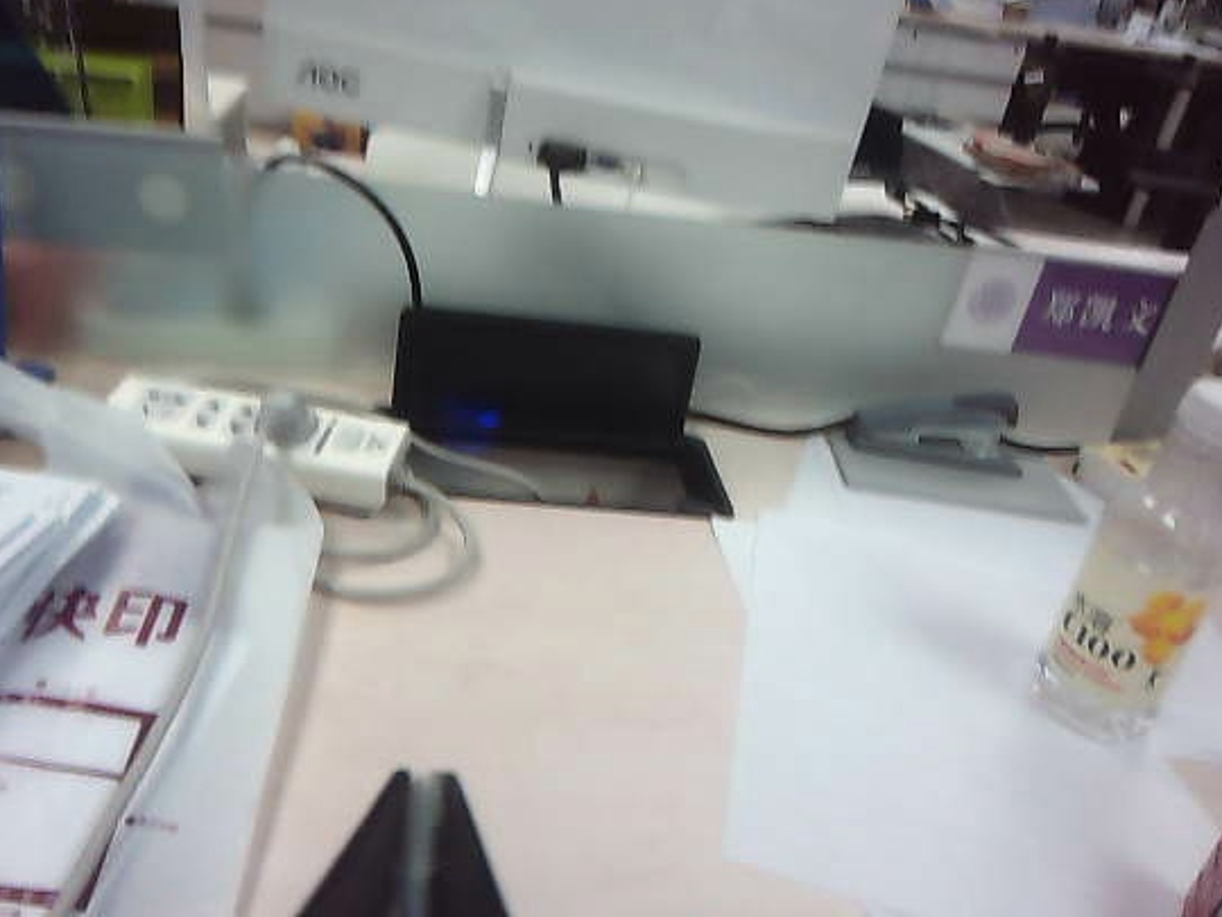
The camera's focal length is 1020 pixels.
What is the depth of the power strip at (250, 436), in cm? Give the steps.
True size ≈ 17.4 cm
Edges: (118, 409), (395, 467)
Size in pixels = √((395 − 118)² + (467 − 409)²) = 283 px
Distance from the camera = focal length × true size / size in pixels = 1020 × 17.4 / 283 = 62.7 cm
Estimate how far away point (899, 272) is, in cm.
79.2
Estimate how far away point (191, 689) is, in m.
0.47
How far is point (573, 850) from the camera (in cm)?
46.2
